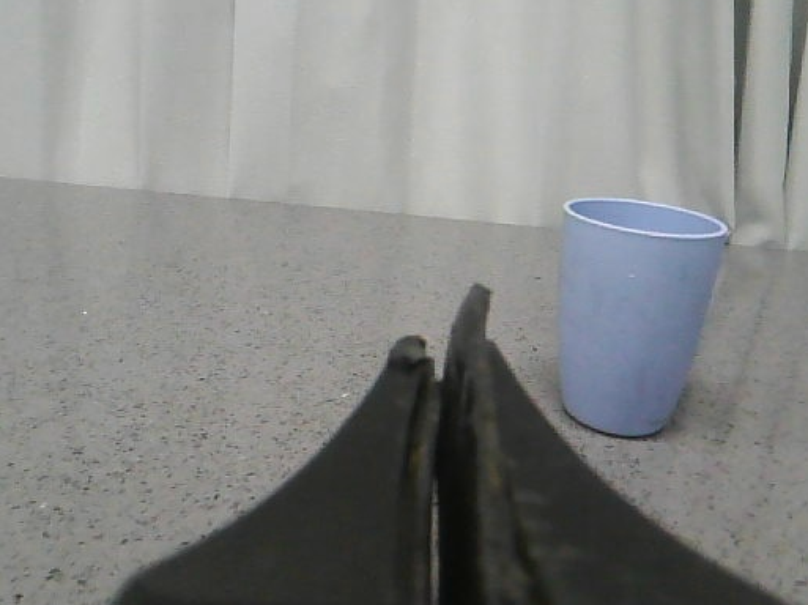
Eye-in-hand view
The breadth of the cup @ column 638, row 260 is about 0.067 meters.
A ruler laid along the cup @ column 638, row 260 would read about 0.120 meters.
The depth of the cup @ column 638, row 260 is 0.347 meters.
